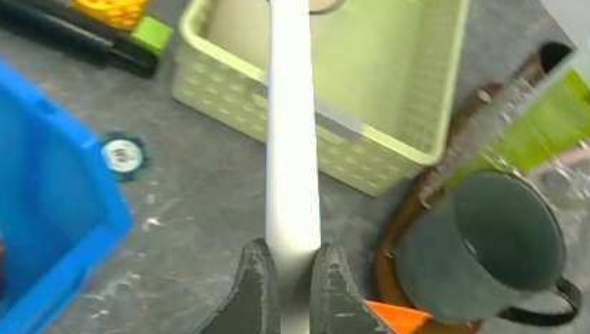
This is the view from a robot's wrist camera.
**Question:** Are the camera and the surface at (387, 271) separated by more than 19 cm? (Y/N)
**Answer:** Y

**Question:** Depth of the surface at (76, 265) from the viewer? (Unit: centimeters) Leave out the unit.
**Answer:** 34.4

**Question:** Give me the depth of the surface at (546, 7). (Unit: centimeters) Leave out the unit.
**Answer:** 77.6

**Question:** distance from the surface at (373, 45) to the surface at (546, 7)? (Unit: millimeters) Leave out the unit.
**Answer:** 303

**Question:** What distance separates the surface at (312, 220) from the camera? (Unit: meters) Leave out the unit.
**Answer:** 0.133

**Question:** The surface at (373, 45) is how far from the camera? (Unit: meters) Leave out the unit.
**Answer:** 0.610

